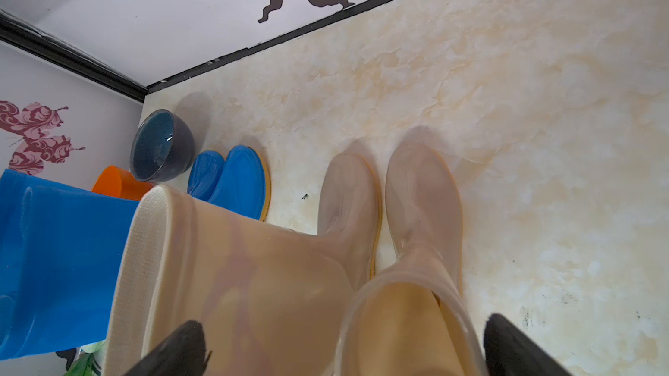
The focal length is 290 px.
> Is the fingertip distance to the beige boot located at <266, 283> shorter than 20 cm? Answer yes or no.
yes
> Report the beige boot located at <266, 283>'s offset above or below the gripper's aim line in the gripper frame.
7.6 cm down
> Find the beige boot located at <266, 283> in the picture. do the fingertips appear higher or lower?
lower
